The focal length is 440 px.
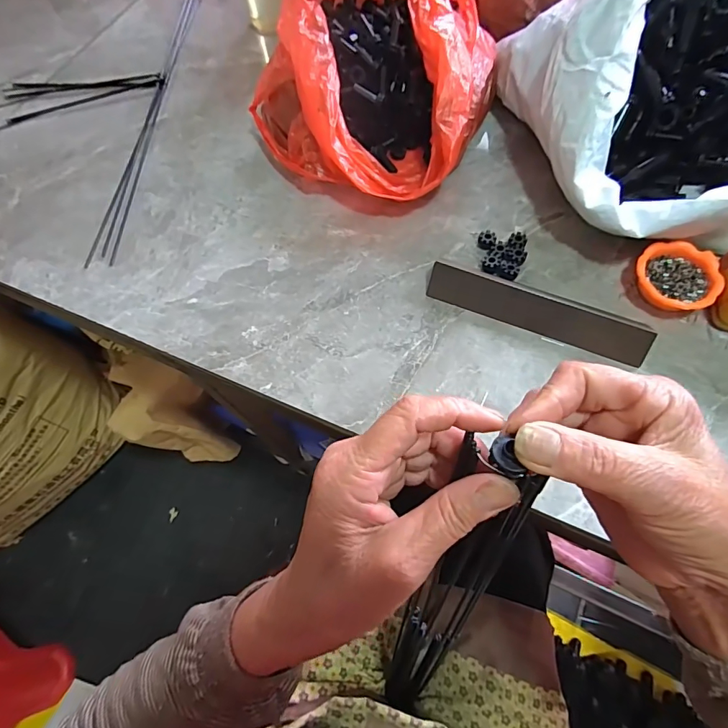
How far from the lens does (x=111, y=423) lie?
0.881 meters

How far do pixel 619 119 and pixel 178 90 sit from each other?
57.6 cm

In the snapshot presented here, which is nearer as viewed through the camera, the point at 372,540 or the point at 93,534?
the point at 372,540

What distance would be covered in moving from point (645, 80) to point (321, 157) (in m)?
0.359

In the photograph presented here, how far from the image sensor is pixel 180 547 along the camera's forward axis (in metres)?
1.178

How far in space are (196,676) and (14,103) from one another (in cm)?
78.4

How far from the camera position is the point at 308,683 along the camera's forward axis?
1.451ft

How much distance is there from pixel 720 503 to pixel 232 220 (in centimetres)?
50.8

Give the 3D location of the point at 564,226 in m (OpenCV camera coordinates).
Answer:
(0.227, -0.156, 0.489)

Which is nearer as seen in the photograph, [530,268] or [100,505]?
[530,268]

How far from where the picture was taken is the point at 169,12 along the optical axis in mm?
703

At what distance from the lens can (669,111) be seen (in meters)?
0.455

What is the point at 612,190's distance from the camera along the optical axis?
1.372 ft

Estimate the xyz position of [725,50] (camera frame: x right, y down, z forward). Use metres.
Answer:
(0.368, -0.318, 0.436)

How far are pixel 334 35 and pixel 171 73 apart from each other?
10.85 inches

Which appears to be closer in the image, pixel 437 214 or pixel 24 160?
pixel 437 214

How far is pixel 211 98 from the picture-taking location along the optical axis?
0.617 metres

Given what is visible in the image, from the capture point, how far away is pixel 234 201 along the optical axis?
1.733ft

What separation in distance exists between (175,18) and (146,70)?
128 millimetres

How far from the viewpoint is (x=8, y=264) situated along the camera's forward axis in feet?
1.679

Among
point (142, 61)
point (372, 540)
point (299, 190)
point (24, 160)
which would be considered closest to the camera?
point (372, 540)

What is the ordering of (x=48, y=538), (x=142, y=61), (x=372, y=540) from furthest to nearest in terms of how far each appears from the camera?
(x=48, y=538)
(x=142, y=61)
(x=372, y=540)

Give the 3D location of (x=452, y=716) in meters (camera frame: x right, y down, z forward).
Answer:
(0.091, 0.360, 0.442)
